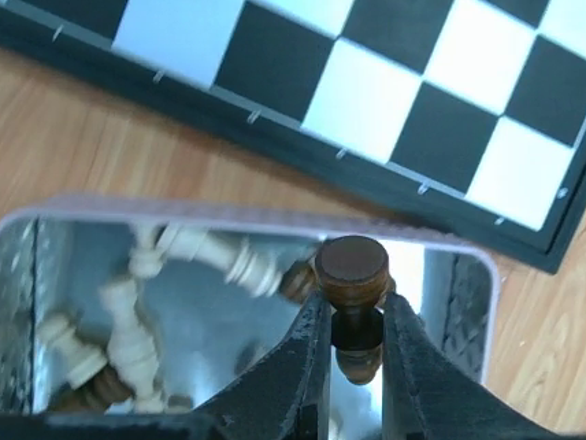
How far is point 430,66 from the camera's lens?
0.224 metres

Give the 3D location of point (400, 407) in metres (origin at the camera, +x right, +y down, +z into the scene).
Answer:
(0.015, 0.025, 0.079)

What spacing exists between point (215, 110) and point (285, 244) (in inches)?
2.33

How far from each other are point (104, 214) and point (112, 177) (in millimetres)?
53

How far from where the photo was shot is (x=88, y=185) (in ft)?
0.797

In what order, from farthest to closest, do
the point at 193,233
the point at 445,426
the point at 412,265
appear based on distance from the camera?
the point at 412,265
the point at 193,233
the point at 445,426

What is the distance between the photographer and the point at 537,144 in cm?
23.2

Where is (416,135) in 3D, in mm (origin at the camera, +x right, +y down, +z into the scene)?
(49, -33, 228)

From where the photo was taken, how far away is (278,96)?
0.222 metres

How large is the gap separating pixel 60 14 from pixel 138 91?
0.115 feet

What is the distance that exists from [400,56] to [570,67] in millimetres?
71

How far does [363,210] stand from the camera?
251 millimetres

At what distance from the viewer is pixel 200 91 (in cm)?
22.0

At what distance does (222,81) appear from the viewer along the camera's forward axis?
0.220 m

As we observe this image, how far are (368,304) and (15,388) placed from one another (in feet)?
0.529

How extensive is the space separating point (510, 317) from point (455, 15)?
13.5cm

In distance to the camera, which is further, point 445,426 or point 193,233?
point 193,233

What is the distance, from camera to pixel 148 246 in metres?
0.230

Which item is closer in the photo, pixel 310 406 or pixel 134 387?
pixel 310 406

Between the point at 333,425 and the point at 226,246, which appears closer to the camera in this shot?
the point at 226,246

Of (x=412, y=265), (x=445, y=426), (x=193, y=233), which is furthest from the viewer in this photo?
(x=412, y=265)

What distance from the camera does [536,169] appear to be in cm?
23.3

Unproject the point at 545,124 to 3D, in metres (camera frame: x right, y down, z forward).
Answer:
(0.102, -0.039, 0.231)
